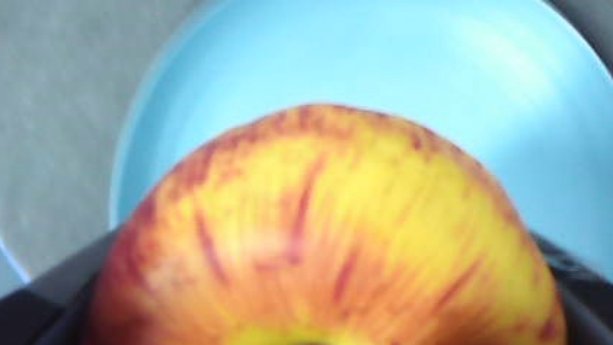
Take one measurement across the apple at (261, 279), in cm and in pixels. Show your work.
True size ≈ 6.0 cm
Edge pixels: (98, 279), (552, 279)
Size in pixels = 552 - 98 = 454 px
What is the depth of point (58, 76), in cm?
30.7
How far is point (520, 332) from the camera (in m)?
0.081
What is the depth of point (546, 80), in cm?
25.0
